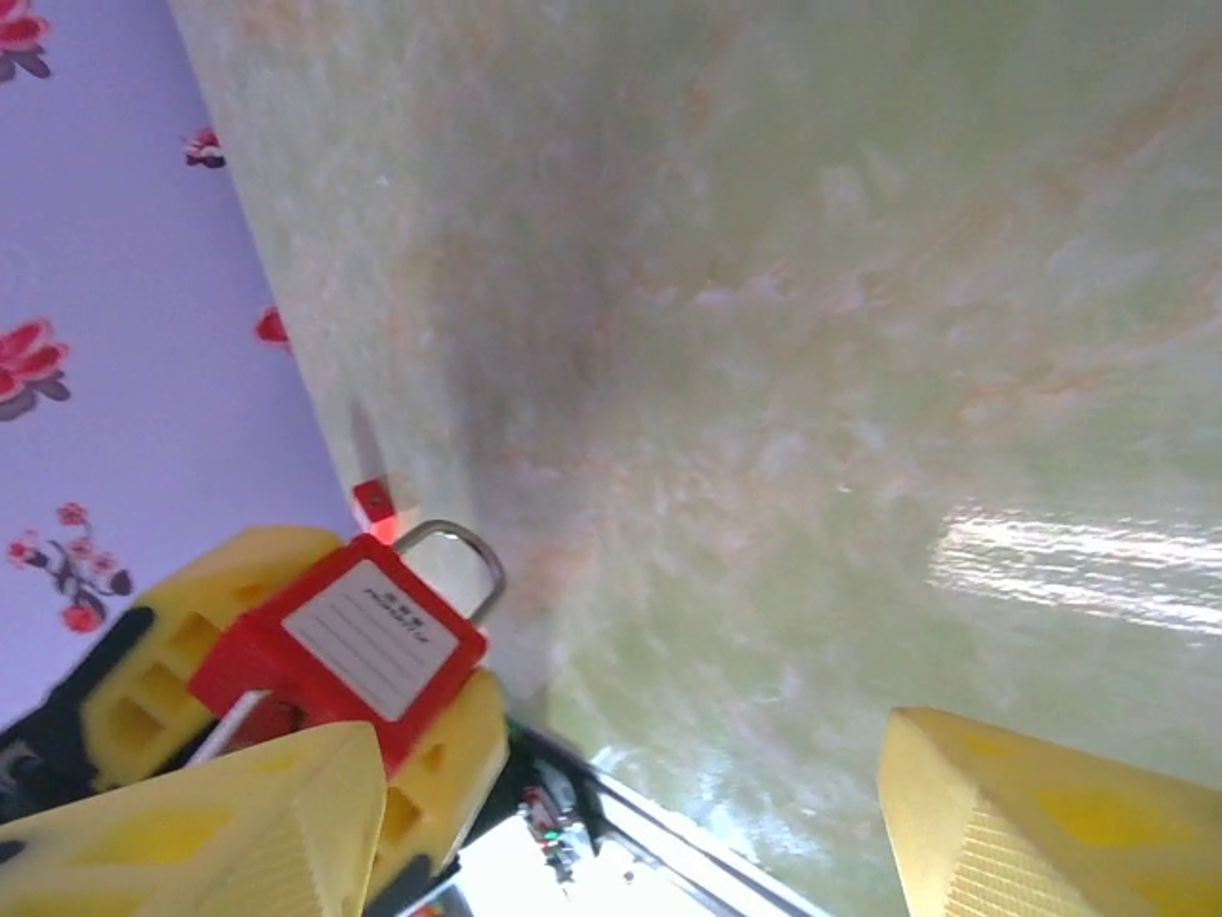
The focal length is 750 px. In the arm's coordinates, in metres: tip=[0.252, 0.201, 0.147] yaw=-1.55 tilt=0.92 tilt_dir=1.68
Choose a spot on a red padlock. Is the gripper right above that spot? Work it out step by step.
Red padlock: pixel (358, 640)
Where the gripper would land: (1102, 439)
Offset right in the picture ≈ -0.065 m
Offset up in the picture ≈ -0.019 m
Picture right, in the arm's axes = (cos(yaw), sin(yaw)) = (cos(-1.55), sin(-1.55)) = (0.021, -1.000)
Picture up, in the arm's axes = (-sin(yaw), cos(yaw)) = (1.000, 0.021)
Move = offset right * picture right + offset up * picture up = -0.065 * (0.021, -1.000) + (-0.019) * (1.000, 0.021) = (-0.020, 0.065) m
Goal = tip + move = (0.252, 0.201) + (-0.020, 0.065) = (0.232, 0.266) m
Distance to move = sqrt((-0.020)^2 + 0.065^2) = 0.068 m
Lined up (within 0.02 m)? 0.068 >= 0.02, so no
